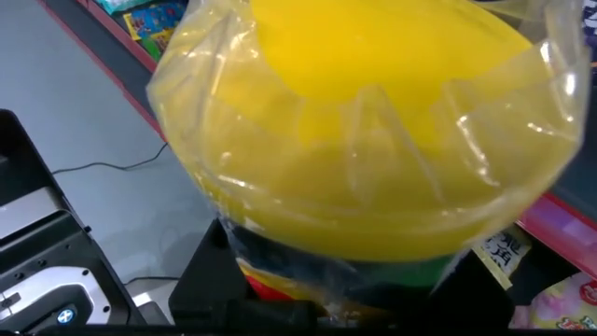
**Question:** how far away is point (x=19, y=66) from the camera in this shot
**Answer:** roughly 61.2 in

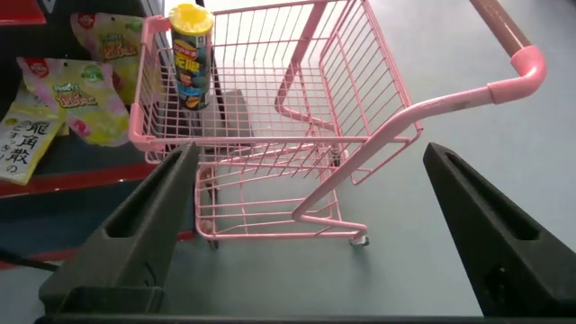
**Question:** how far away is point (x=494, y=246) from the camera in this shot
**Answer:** roughly 3.0 in

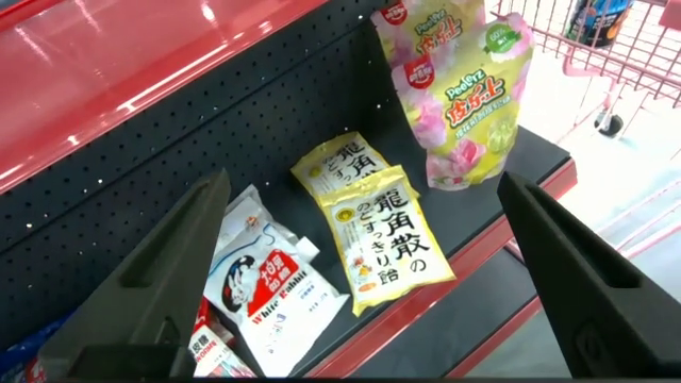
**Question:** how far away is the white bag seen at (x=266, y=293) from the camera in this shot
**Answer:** roughly 17.9 in

